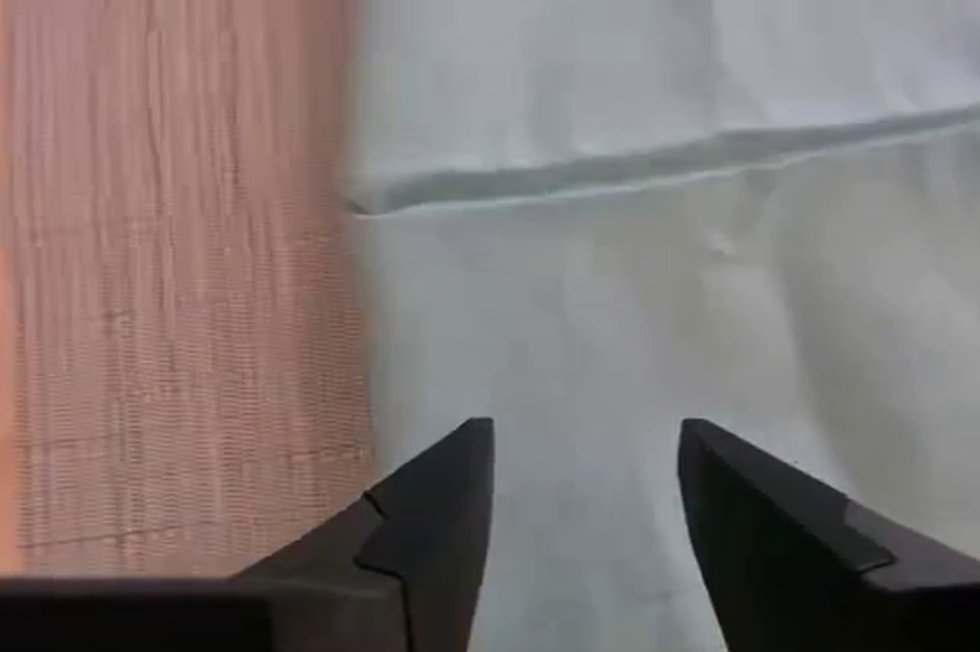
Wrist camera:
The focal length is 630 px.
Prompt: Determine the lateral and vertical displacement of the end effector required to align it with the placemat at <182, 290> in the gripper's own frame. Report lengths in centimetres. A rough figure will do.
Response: 11 cm to the left and 1 cm up, then it's aligned.

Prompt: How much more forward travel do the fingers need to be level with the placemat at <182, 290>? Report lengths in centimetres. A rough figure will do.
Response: About 6 cm, forward only.

